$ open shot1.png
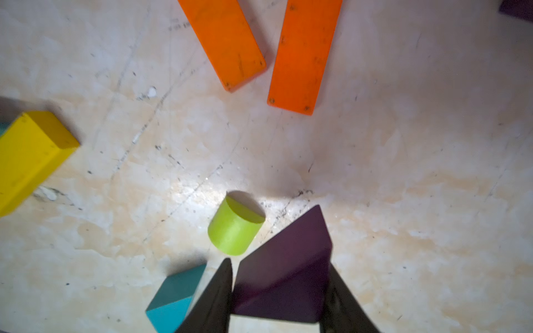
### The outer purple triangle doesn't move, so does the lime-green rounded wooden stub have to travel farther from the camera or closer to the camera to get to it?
closer

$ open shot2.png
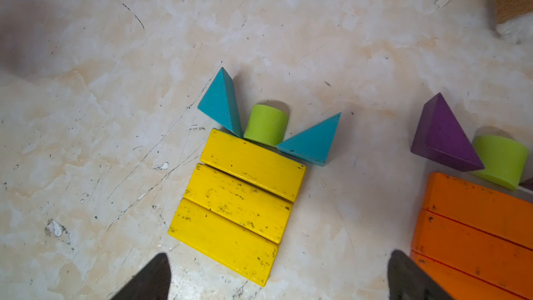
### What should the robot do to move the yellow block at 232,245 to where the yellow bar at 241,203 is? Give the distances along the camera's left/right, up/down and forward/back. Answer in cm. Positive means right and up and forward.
(0.7, 3.0, 0.7)

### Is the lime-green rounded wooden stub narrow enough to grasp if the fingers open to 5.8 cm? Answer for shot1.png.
yep

